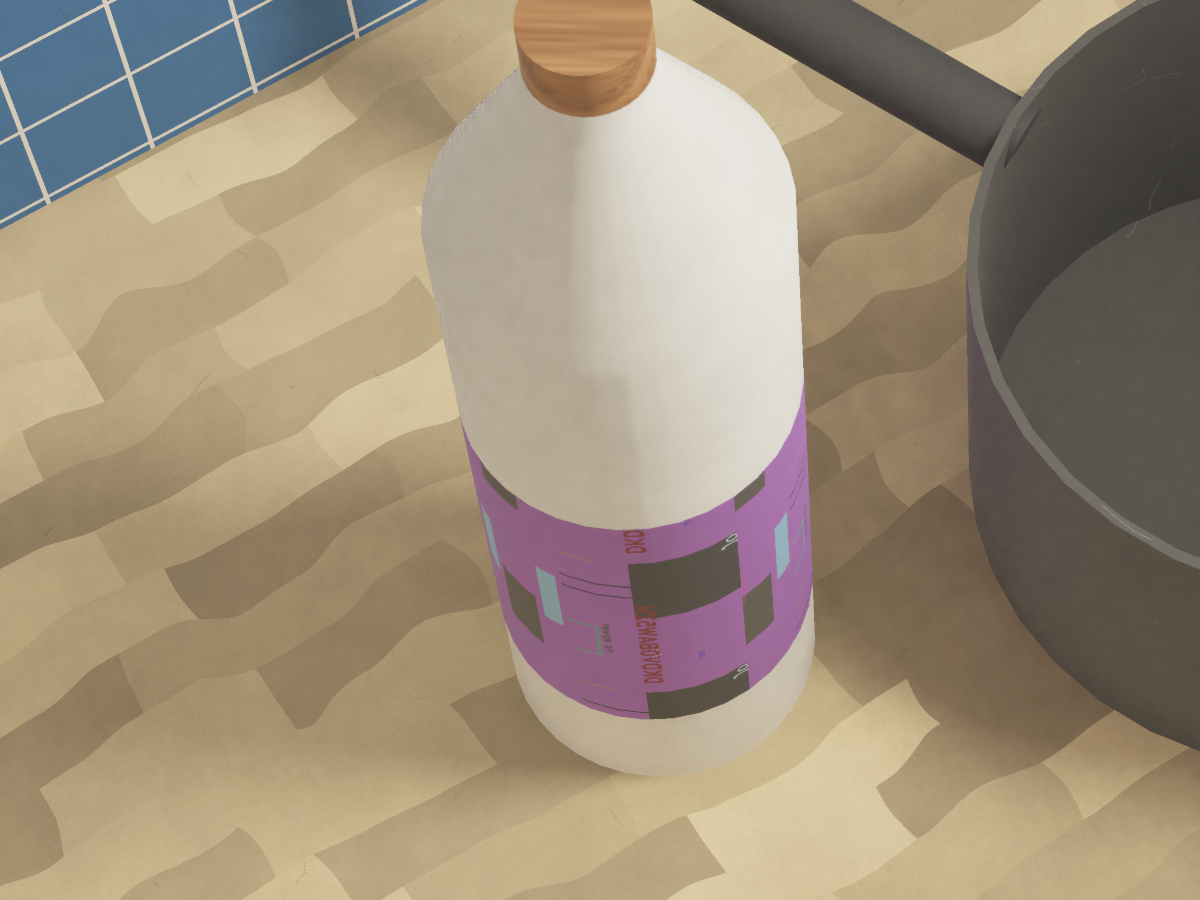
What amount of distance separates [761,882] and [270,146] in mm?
292

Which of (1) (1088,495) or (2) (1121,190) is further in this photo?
(2) (1121,190)

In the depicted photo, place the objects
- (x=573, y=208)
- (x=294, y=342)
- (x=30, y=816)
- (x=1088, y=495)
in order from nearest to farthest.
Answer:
1. (x=573, y=208)
2. (x=1088, y=495)
3. (x=30, y=816)
4. (x=294, y=342)

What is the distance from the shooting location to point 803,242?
43.57 inches

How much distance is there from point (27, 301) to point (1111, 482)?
33.7cm

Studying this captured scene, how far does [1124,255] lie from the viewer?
1.092 meters

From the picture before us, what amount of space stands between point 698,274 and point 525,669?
0.226 m

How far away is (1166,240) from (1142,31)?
10.0 cm

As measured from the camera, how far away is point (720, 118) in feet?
2.680

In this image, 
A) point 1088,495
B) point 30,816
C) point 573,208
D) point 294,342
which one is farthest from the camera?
point 294,342

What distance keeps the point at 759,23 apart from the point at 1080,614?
0.608 ft

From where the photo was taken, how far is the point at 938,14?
3.749ft

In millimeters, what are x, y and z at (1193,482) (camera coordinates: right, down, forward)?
(173, 9, 1054)

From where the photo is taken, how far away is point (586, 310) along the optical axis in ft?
2.666

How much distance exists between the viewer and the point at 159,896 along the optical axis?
1020 millimetres

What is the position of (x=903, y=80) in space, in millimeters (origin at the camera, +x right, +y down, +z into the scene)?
(83, -101, 991)

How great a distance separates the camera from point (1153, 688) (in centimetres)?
99.6

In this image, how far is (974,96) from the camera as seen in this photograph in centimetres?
98.8

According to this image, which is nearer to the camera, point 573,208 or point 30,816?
point 573,208

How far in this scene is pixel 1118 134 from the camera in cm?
104.9

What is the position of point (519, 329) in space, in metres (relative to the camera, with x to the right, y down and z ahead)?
(-0.018, -0.027, 0.821)

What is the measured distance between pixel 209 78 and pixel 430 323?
0.107 m
